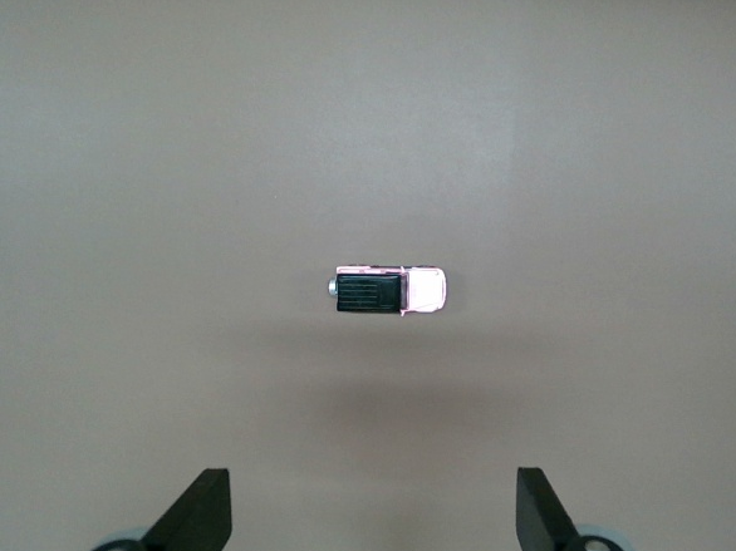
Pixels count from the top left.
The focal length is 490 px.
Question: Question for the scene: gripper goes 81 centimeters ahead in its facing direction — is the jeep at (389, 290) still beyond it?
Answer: No.

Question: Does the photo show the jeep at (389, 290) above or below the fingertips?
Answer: Above.

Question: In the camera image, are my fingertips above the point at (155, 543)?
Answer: Yes.

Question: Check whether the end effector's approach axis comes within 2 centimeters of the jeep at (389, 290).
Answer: No.

